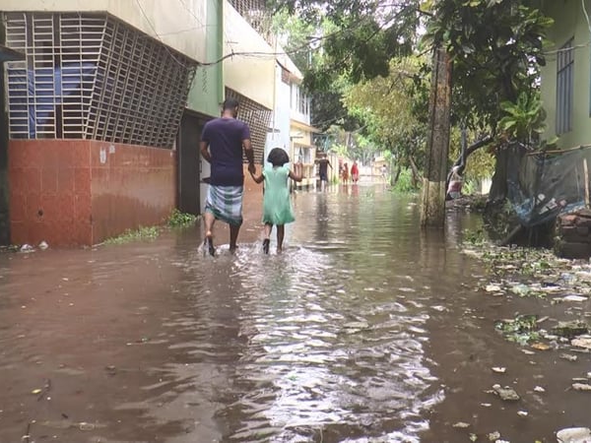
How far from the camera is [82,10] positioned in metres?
9.22

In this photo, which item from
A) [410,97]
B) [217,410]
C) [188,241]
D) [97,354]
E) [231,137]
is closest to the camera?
[217,410]

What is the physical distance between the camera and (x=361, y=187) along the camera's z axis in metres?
43.5

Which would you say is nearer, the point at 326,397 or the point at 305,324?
the point at 326,397

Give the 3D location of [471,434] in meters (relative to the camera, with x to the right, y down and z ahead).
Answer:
(0.81, 0.98, 3.07)

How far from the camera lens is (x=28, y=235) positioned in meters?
9.75

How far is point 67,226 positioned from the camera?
967 centimetres

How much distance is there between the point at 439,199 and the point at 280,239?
427cm

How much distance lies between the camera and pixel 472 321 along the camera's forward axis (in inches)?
202

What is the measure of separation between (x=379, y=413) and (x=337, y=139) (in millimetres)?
58998

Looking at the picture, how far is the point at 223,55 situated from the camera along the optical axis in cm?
1655

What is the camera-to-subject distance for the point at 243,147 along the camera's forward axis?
864 cm

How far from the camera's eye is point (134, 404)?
3499 millimetres

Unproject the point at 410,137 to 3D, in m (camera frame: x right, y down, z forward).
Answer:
(5.40, -3.96, 31.29)

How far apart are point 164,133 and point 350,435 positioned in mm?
11354

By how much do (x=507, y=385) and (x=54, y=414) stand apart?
2.40m

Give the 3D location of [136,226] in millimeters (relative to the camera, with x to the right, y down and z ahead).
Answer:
(-2776, 94, 11748)

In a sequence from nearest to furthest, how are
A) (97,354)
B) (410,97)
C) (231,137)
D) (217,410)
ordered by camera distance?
(217,410)
(97,354)
(231,137)
(410,97)

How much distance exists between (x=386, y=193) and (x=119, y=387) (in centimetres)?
3019

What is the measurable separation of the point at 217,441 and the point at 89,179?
7280 mm

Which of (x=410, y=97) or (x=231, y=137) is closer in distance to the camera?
(x=231, y=137)

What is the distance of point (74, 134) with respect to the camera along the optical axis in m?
9.75
